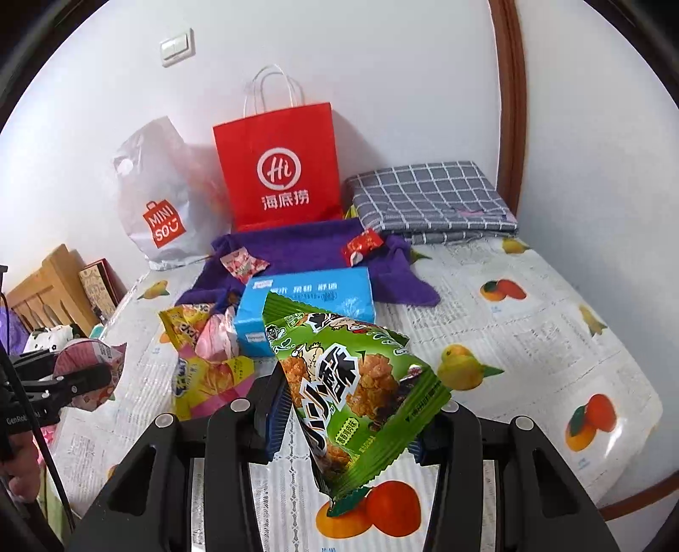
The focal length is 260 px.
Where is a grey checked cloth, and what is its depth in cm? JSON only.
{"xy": [430, 202], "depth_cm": 50.6}
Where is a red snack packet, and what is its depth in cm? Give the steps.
Position in the image: (357, 250)
Opposite edges: (345, 259), (377, 233)
Span in the image = √((377 - 345)² + (259 - 233)²) = 41 px
True span ≈ 6.9 cm
Depth = focal length × true span / span in the image = 260 × 6.9 / 41 = 43.8 cm
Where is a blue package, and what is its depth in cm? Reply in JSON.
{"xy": [338, 290], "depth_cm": 28.9}
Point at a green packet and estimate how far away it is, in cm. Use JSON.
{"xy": [364, 397], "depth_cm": 7.1}
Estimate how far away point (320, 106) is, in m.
0.388
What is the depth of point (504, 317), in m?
0.305
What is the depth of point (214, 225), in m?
0.495
